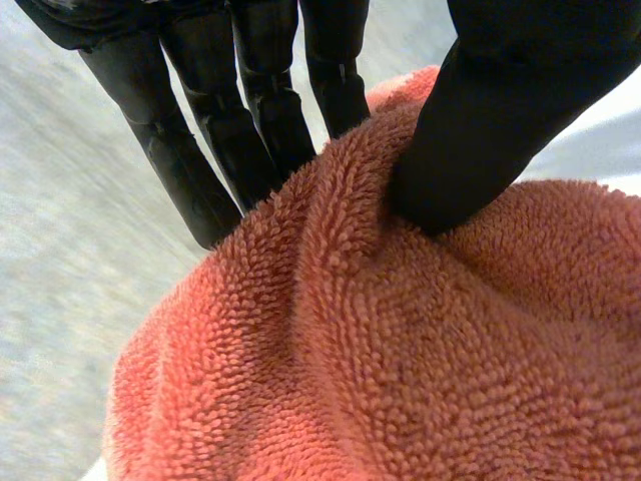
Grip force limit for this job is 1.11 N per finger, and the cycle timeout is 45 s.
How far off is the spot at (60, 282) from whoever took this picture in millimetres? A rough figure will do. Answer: Approx. 549 millimeters
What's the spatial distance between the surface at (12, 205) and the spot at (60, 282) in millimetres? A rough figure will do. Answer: Approx. 118 millimeters
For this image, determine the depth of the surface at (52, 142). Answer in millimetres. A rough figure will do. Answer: Approx. 549 millimeters
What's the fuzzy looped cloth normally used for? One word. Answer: Drying
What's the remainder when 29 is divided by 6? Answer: The remainder is 5.
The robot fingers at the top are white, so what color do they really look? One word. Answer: Black
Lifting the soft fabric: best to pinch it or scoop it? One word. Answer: Pinch
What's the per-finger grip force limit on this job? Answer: The grip force limit is 1.11 N per finger.
